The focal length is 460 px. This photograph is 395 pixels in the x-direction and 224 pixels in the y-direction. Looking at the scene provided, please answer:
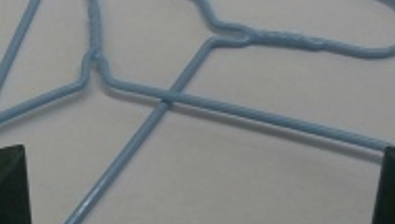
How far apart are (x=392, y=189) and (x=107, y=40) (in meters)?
0.17

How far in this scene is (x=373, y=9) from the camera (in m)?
0.25

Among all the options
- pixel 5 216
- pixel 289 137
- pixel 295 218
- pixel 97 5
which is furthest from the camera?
pixel 97 5

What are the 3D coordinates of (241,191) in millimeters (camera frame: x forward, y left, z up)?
(183, -17, -32)

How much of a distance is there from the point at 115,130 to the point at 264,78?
7.4cm

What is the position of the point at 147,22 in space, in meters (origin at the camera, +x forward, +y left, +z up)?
(0.243, 0.027, 0.047)

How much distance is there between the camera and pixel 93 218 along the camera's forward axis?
17.3cm

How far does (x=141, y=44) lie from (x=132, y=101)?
3.7 centimetres

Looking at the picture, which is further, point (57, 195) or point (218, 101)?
point (218, 101)

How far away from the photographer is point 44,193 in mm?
180

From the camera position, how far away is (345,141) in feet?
0.65

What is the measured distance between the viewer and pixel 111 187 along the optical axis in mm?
182

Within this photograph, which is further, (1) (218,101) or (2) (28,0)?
(2) (28,0)

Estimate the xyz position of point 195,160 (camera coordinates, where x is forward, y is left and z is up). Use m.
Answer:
(0.191, 0.001, -0.020)

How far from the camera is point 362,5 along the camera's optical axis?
0.829 feet

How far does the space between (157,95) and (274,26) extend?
0.07 metres

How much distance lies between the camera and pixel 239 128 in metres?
0.20

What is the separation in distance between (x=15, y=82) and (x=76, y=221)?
3.25 inches

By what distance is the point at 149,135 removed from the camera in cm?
19.8

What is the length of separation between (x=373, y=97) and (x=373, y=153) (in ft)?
0.10

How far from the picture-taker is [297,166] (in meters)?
0.19

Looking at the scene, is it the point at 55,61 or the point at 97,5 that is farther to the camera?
the point at 97,5

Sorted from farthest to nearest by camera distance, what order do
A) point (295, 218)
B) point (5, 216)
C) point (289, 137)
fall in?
point (289, 137) > point (295, 218) > point (5, 216)
